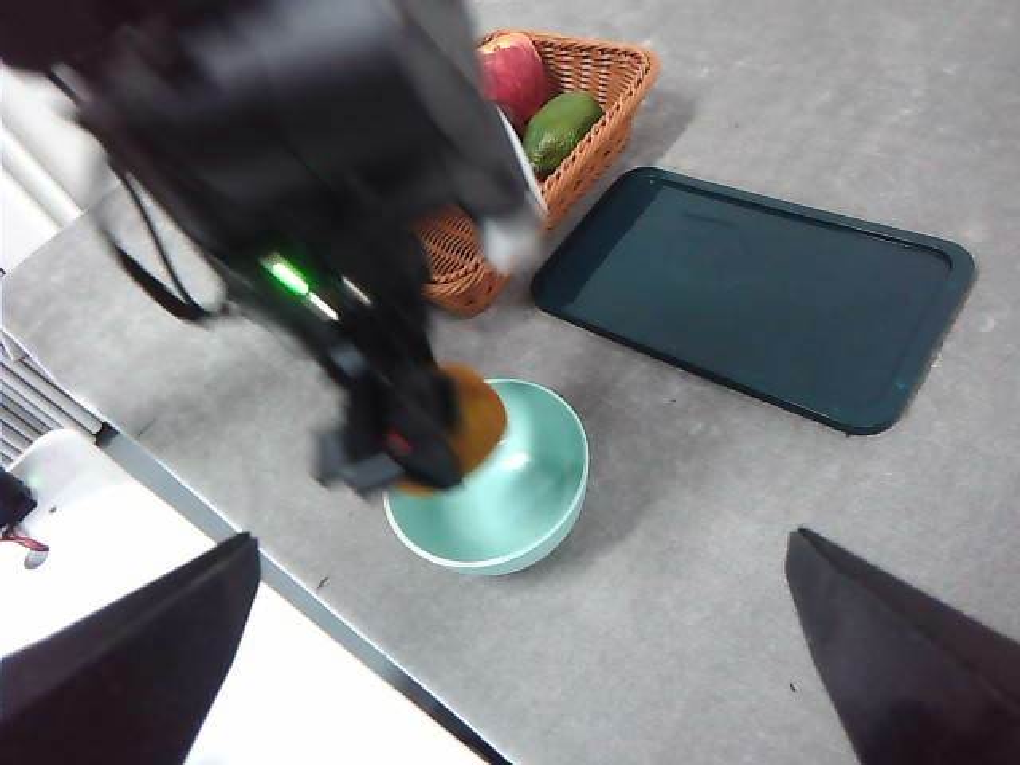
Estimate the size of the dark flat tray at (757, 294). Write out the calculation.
Actual size ≈ 26.9 cm
Edges: (584, 217), (937, 352)
Size in the image = √((937 − 584)² + (352 − 217)²) = 378 px
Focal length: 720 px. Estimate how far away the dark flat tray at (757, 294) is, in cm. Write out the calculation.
Depth = focal length × actual size / size in the image = 720 × 26.9 / 378 = 51.2 cm
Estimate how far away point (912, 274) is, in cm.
47.1
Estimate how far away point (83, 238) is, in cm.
73.5
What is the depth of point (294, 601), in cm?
44.4
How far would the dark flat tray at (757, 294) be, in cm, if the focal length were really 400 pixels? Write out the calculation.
Depth = focal length × actual size / size in the image = 400 × 26.9 / 378 = 28.5 cm
